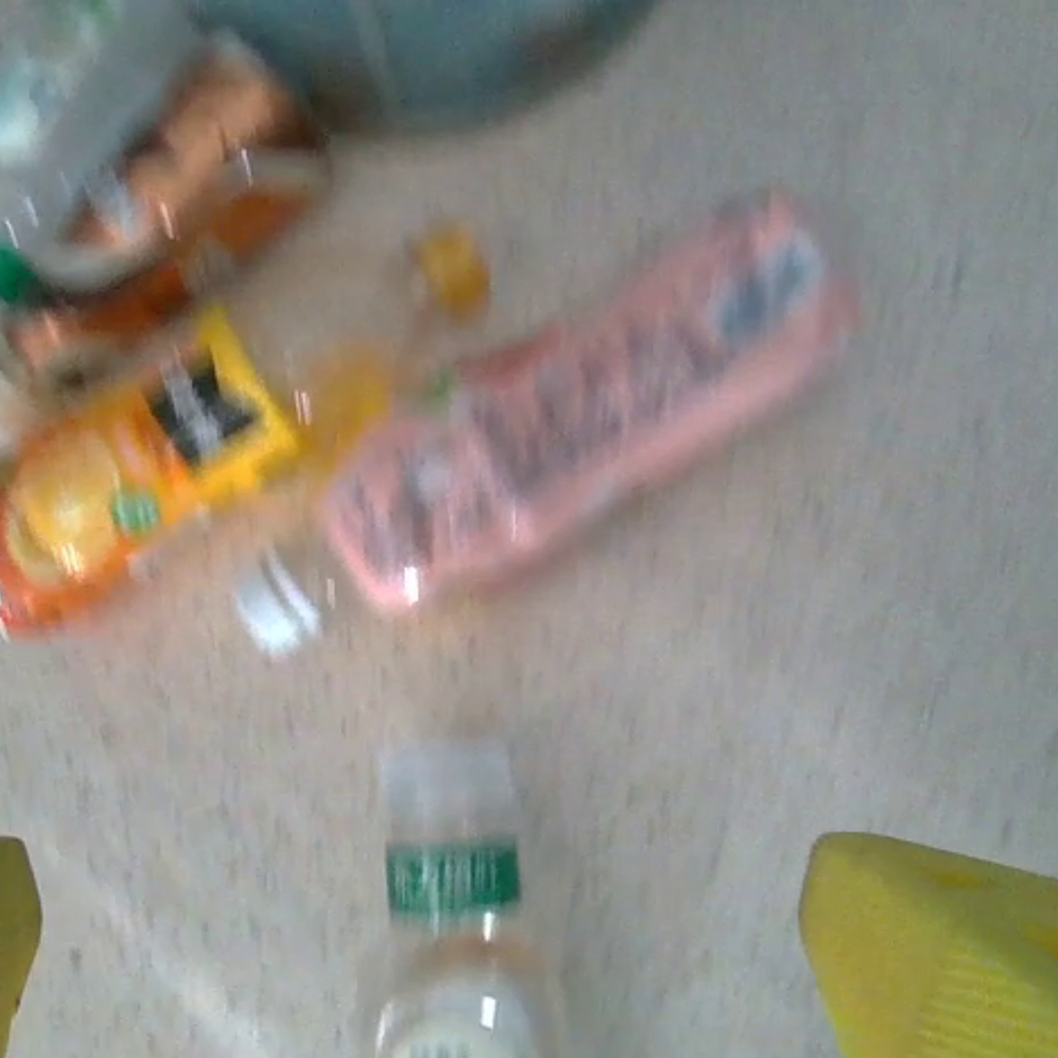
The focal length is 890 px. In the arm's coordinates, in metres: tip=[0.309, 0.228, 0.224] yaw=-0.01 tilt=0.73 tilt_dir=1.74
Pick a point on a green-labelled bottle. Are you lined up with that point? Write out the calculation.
Green-labelled bottle: at (444, 905)
Where the gripper would land if lowered straight down: (510, 819)
Error right in the picture: about -0.018 m
Error up in the picture: about -0.022 m
Picture right, in the arm's axes = (cos(yaw), sin(yaw)) = (cos(-0.01), sin(-0.01)) = (1.000, -0.010)
Picture up, in the arm's axes = (-sin(yaw), cos(yaw)) = (0.010, 1.000)
Move = error right * picture right + error up * picture up = -0.018 * (1.000, -0.010) + (-0.022) * (0.010, 1.000) = (-0.018, -0.022) m
New position = tip + move = (0.309, 0.228) + (-0.018, -0.022) = (0.291, 0.206) m
Distance to move = sqrt((-0.018)^2 + (-0.022)^2) = 0.028 m
Lined up (within 0.02 m)? 0.028 >= 0.02, so no
